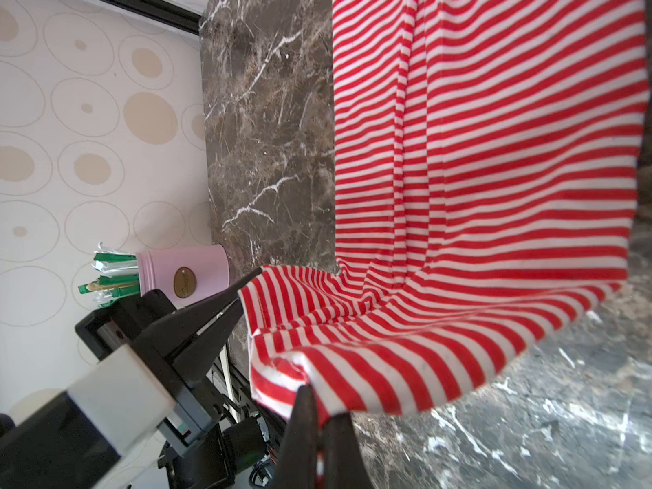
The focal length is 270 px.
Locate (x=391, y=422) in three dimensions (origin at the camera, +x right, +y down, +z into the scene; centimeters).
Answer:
(6.1, 15.5, 25.7)

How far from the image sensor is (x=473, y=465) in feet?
0.658

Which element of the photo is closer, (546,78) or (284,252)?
(546,78)

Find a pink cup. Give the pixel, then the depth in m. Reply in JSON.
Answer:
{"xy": [184, 275], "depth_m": 0.509}

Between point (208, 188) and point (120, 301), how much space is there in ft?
1.810

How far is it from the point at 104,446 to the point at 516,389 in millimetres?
214

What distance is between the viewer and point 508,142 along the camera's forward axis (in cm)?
16.2

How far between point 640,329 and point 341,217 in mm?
205

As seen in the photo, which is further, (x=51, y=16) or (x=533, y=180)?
(x=51, y=16)

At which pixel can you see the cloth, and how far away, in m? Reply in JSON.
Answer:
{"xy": [481, 169], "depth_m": 0.174}

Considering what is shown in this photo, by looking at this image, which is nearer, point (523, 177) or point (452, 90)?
point (523, 177)

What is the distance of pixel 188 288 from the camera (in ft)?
1.687

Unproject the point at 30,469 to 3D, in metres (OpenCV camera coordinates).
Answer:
(-0.092, 0.066, 0.084)

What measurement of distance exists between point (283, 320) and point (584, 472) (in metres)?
0.189

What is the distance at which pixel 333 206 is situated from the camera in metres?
0.297

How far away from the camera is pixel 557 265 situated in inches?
5.64

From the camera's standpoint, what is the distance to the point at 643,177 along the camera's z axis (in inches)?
5.04

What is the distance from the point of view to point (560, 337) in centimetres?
15.6

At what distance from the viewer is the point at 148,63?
0.595 m
